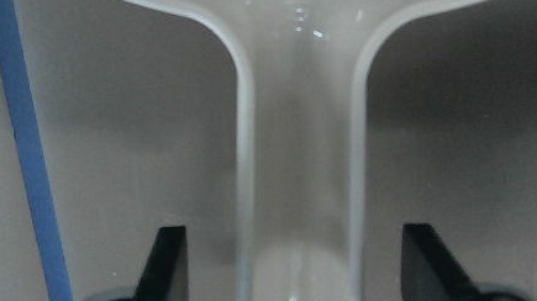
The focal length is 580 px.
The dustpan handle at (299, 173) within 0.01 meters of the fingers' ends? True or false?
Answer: False
